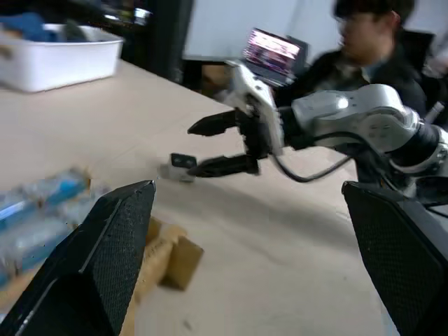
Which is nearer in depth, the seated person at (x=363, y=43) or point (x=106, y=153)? point (x=106, y=153)
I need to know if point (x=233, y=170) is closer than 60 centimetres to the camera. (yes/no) yes
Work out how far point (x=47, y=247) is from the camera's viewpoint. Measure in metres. ~0.197 metres
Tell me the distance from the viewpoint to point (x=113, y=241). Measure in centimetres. ~6.8 centimetres
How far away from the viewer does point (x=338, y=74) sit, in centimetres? ~99.2 centimetres
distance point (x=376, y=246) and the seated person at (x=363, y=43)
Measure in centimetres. ~102.2 centimetres
